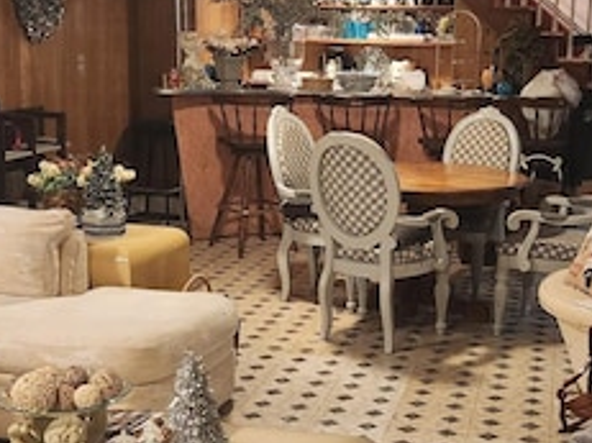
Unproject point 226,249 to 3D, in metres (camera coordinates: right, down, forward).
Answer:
(-0.48, 0.20, 7.50)

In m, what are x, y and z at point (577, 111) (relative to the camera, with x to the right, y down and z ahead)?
(2.01, -0.79, 7.51)

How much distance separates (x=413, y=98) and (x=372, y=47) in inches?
95.6

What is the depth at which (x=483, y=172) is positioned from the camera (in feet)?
19.1

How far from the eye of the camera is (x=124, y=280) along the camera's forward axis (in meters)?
4.54

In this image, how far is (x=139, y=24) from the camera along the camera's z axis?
350 inches

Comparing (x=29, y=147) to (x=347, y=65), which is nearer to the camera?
(x=29, y=147)

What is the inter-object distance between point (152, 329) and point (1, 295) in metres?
0.84

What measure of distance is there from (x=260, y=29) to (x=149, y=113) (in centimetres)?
152

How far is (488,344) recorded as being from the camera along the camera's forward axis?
5.16 m

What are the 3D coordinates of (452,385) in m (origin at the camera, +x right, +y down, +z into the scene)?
(0.67, 0.71, 4.53)

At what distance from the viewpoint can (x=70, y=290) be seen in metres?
4.33

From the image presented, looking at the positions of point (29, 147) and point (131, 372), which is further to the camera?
point (29, 147)

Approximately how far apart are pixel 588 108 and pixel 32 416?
596cm

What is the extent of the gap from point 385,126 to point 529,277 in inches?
88.5

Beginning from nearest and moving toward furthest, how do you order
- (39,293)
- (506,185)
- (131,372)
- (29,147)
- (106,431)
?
(106,431) < (131,372) < (39,293) < (506,185) < (29,147)

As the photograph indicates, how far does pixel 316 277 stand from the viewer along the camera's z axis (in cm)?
599

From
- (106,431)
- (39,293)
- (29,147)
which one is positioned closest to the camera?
(106,431)

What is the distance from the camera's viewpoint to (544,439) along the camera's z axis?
388cm

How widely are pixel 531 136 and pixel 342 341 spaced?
2.88 metres

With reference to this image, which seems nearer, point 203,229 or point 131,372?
point 131,372

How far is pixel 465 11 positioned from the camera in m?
9.26

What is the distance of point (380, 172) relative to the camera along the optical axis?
487cm
